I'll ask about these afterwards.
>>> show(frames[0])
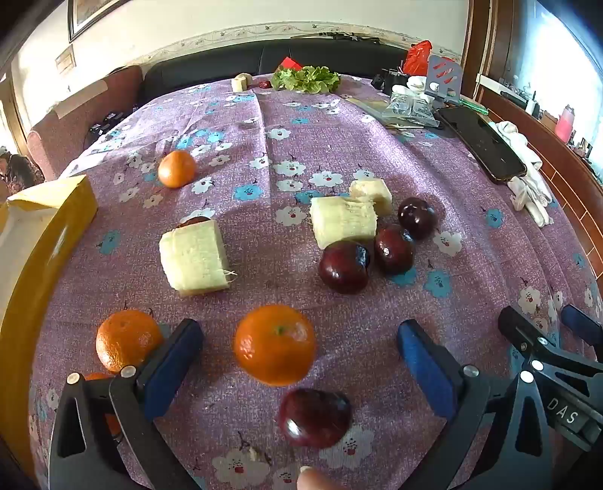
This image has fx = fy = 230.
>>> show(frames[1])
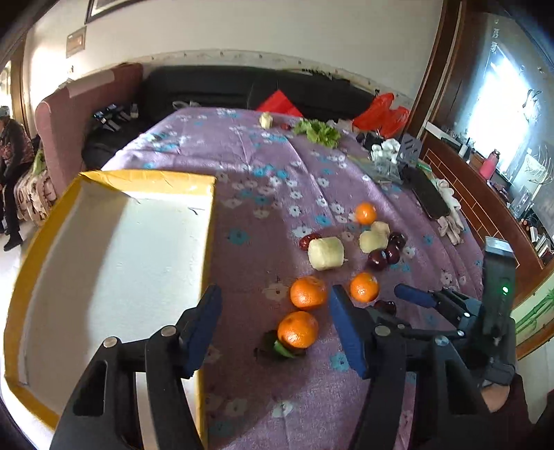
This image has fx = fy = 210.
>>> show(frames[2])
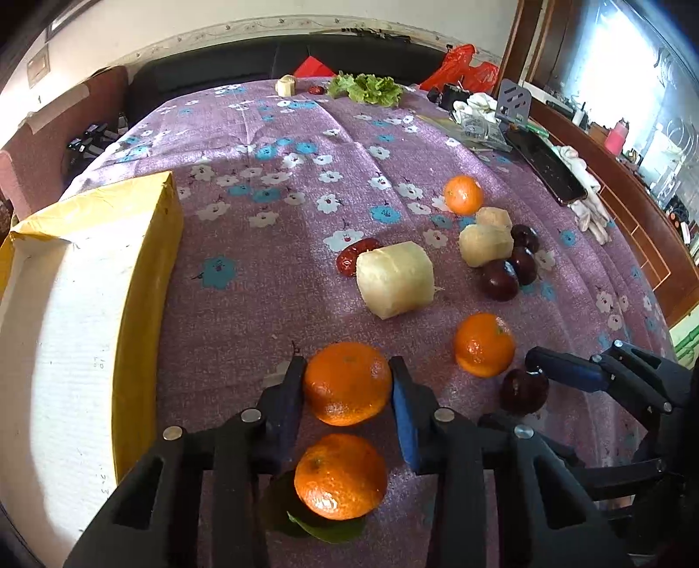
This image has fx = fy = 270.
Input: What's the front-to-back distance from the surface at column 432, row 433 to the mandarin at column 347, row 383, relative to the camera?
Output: 2.4 centimeters.
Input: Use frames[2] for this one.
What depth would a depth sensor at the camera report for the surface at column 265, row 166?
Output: 22.1 centimeters.
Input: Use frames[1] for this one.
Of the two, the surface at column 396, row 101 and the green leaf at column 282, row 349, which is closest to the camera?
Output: The green leaf at column 282, row 349.
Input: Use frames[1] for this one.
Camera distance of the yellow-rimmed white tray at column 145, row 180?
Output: 25.0 centimeters.
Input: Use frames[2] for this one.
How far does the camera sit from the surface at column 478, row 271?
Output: 17.9 centimeters.
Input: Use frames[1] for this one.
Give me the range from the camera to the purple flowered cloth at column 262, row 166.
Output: 37.8 centimeters.
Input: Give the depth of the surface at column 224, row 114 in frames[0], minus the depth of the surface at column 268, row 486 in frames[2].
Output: 20.2 centimeters.
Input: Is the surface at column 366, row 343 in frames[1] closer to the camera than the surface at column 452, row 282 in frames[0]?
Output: Yes.
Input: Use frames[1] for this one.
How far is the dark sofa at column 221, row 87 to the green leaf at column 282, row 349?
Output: 151.3 centimeters.
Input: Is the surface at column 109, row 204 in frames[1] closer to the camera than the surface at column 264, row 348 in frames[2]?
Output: No.
